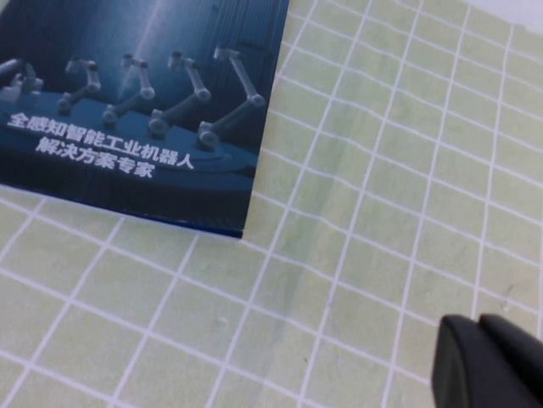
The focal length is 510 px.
- depth from camera for the surface at column 450, row 77
(in inches) Format: JSON
- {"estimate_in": 18.6}
- Distance from camera to the surface at column 495, row 88 minus distance to the surface at column 365, row 221: what is it? (in inches) Format: JSON
- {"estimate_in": 4.2}
- For the surface at column 292, row 65 and the surface at column 181, row 291, whose distance to the camera is larger? Format: JSON
- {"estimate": "surface at column 292, row 65"}
- Straight-line distance, the surface at column 181, row 291 to the surface at column 243, row 31? (in inches) Format: JSON
- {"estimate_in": 9.4}
- Is the surface at column 243, row 31 nearer the camera than the surface at column 167, row 131 is? Format: JSON
- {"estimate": false}
- What is the distance between the surface at column 292, row 65 and the surface at column 365, row 221, measured point to point? (in inches) Format: JSON
- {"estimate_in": 6.1}
